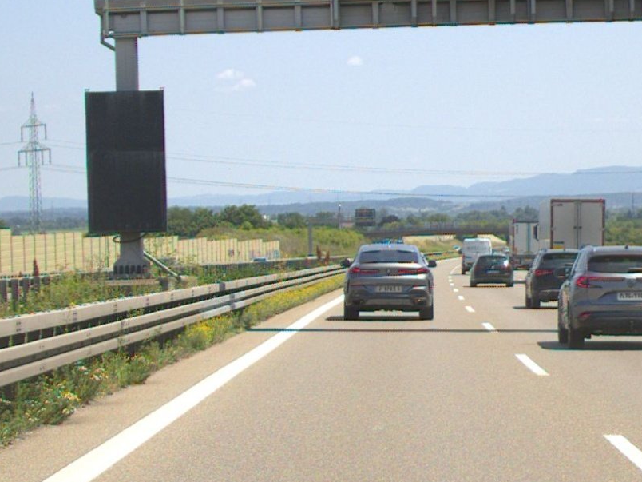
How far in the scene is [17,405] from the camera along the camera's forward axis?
2202 centimetres

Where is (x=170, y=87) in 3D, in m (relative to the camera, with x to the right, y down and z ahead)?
(-2.90, -2.93, 52.89)

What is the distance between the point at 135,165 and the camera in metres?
53.0

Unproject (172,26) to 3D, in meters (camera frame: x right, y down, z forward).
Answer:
(-2.88, -4.12, 53.24)

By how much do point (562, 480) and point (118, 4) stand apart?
120 ft

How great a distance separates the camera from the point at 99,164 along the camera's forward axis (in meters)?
52.3

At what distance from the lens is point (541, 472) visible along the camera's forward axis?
721 inches

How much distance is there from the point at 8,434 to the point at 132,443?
1056 millimetres

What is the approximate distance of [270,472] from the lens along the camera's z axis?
716 inches

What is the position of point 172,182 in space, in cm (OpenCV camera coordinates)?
(-286, -111, 5289)

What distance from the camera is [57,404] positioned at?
23.6 metres

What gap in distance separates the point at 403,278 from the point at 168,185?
7080 millimetres

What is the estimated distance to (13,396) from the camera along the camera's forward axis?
71.9 feet

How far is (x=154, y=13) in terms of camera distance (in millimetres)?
53362

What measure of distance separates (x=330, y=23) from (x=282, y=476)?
117 ft

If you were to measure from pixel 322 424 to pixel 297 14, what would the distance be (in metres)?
30.6

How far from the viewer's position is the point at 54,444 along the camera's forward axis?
2057 centimetres
